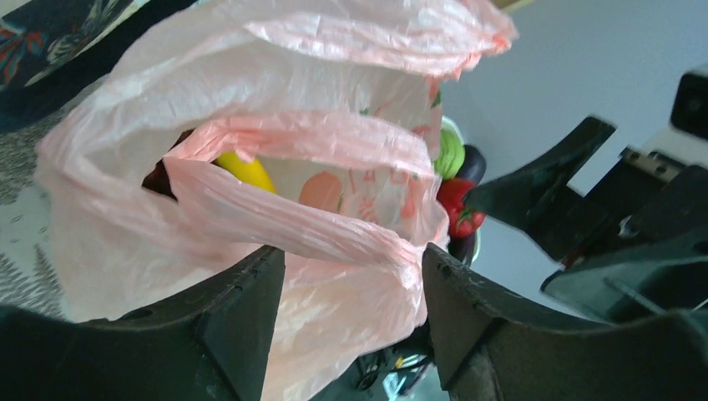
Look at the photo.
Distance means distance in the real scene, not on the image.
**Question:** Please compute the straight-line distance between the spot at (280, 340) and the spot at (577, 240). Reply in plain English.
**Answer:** The spot at (280, 340) and the spot at (577, 240) sit about 21.3 cm from each other.

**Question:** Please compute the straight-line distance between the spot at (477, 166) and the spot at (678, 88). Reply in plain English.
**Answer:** The spot at (477, 166) and the spot at (678, 88) sit about 44.4 cm from each other.

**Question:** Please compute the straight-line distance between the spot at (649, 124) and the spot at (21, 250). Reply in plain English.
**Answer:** The spot at (649, 124) and the spot at (21, 250) sit about 78.6 cm from each other.

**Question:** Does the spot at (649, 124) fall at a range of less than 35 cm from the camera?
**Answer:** No.

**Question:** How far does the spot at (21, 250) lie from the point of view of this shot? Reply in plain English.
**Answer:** In camera coordinates, the spot at (21, 250) has a depth of 23.8 cm.

